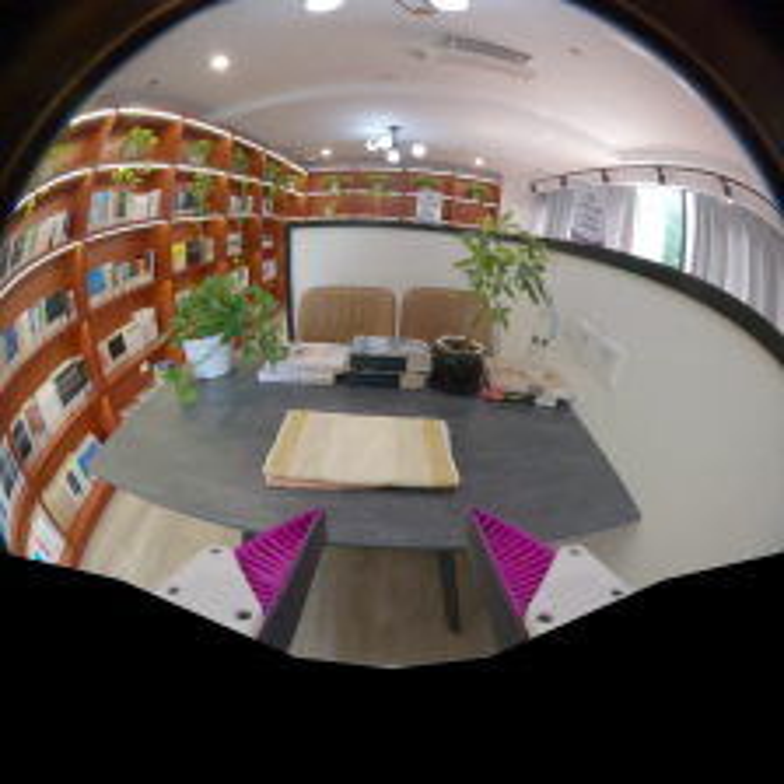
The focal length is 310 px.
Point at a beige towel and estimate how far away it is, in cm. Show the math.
Position in the image: (362, 449)
Endpoints: (271, 449), (449, 449)
Apparent size = 449 - 271 = 178 px
True size ≈ 33.0 cm
Depth = focal length * true size / apparent size = 310 * 33.0 / 178 = 57.5 cm
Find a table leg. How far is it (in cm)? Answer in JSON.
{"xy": [449, 589], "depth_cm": 75.5}
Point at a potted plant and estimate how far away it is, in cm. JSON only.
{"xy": [218, 327], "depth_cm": 71.3}
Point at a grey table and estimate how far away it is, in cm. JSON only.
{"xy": [176, 467], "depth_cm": 47.1}
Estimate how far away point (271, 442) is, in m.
0.567
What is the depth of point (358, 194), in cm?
417.3
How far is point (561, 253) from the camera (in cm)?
75.7
